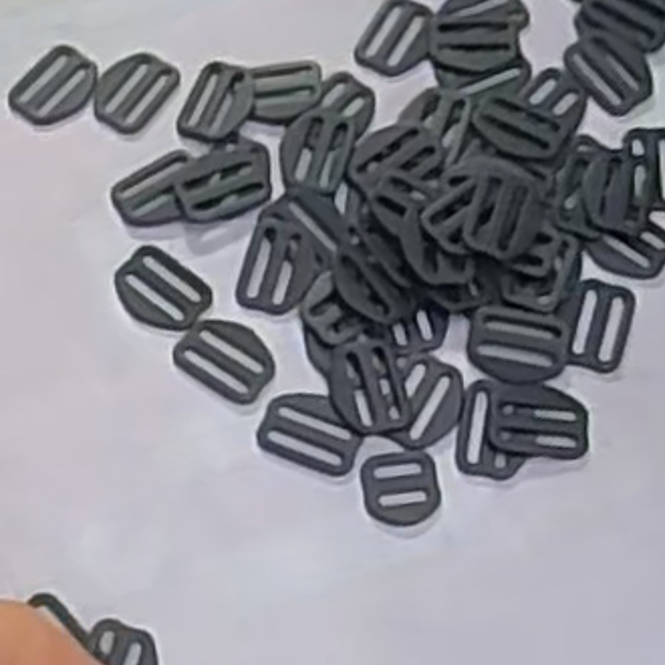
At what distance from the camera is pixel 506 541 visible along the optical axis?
0.406 m

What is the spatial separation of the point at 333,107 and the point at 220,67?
4.3cm

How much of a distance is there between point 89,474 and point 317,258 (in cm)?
10.5

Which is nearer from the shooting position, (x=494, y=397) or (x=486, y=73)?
(x=494, y=397)

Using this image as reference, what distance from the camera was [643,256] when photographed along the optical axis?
1.460 feet

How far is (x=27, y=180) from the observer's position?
45.8 cm

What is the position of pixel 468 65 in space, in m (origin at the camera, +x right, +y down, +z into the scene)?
(0.048, -0.094, 0.475)

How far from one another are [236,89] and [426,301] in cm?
10.6

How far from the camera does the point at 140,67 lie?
47.5 centimetres

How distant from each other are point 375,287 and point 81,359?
0.101 meters

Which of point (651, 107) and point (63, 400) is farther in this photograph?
point (651, 107)

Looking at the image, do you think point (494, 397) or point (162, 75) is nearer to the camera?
point (494, 397)

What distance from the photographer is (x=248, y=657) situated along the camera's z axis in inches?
15.32

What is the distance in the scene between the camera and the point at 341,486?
16.25 inches

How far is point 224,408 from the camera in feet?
1.385

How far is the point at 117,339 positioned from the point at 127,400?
0.022m

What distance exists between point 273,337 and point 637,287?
0.123 metres

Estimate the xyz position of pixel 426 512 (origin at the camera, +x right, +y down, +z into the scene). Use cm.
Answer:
(3.0, 5.7, 41.0)

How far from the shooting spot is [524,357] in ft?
1.408

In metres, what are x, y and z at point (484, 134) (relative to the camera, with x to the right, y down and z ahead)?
(0.053, -0.069, 0.463)

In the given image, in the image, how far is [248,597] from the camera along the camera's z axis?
1.301 ft
